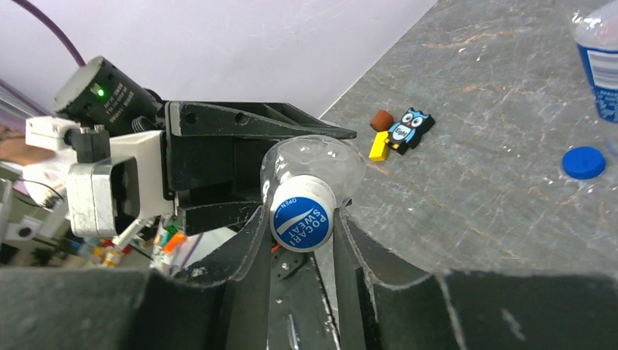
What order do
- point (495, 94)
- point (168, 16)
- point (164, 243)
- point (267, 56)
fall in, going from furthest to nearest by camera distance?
1. point (164, 243)
2. point (267, 56)
3. point (168, 16)
4. point (495, 94)

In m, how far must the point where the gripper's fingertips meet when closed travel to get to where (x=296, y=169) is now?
0.029

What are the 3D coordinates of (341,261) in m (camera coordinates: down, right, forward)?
(0.026, 0.010, 0.097)

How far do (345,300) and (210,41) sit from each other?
68.9cm

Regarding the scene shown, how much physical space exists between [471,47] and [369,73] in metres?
0.221

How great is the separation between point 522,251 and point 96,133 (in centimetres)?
35.6

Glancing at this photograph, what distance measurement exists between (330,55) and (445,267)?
0.552 meters

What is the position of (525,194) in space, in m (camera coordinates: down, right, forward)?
(0.019, 0.223, 0.320)

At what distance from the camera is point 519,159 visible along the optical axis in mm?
343

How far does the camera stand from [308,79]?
29.49 inches

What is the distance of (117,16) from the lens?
1.960 feet

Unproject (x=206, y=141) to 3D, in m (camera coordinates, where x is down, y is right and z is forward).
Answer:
(-0.024, -0.072, 0.224)

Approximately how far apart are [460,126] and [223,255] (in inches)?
16.43

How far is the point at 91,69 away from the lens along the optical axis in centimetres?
23.5

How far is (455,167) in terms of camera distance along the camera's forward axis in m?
0.396

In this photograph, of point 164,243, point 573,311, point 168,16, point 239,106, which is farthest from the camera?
point 164,243

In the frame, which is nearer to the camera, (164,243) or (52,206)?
(52,206)

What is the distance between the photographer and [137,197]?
207 millimetres

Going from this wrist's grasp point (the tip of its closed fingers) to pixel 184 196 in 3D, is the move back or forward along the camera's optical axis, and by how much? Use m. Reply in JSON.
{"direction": "forward", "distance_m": 0.077}

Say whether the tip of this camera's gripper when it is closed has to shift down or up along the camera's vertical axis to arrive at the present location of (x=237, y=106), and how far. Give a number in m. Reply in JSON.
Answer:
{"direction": "up", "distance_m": 0.069}

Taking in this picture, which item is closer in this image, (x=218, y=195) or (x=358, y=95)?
(x=218, y=195)

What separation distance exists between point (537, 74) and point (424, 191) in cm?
19.6

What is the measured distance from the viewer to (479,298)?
3.3cm

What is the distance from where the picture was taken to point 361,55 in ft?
2.439

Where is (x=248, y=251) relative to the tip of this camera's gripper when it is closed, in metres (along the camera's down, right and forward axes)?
(0.005, -0.015, -0.059)

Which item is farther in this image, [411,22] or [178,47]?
[411,22]

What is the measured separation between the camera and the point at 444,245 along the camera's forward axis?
0.352m
